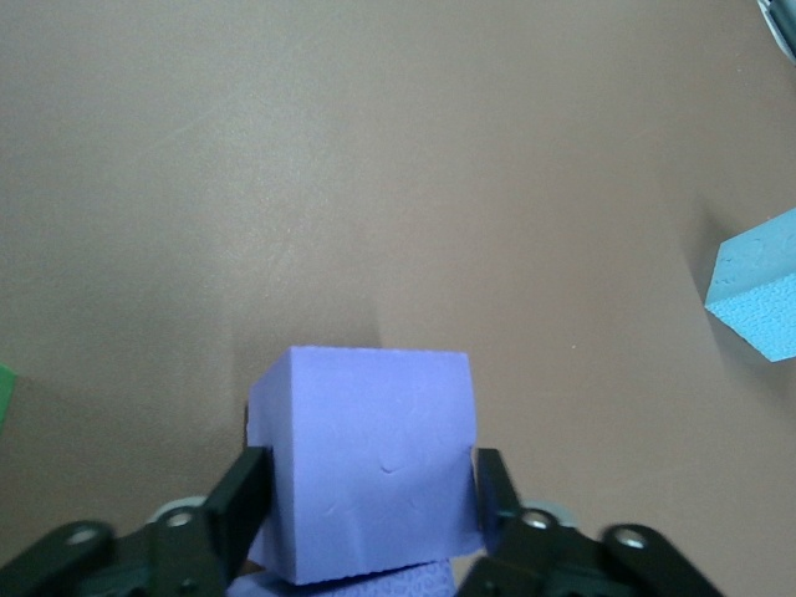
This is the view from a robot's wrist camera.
Compute the displacement from the fingertips to the purple block at (427, 578) in the end-effector frame. (Unit: m) Answer: right by 0.017, down by 0.007, back by 0.038
